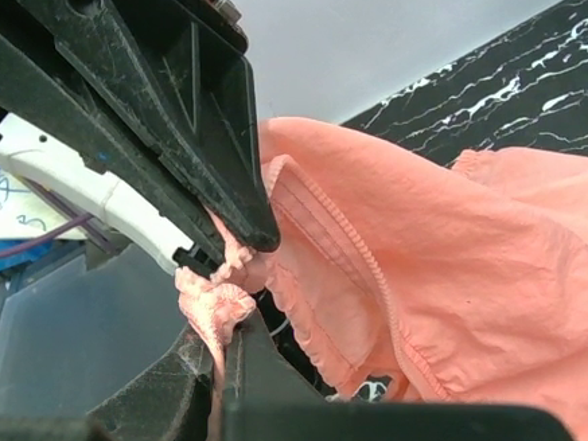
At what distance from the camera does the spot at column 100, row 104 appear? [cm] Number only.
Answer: 15.5
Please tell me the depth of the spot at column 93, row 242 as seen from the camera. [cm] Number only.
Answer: 85.0
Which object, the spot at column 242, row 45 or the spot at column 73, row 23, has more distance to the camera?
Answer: spot at column 242, row 45
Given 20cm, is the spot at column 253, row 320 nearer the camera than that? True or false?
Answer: true
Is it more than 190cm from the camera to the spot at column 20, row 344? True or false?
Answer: false
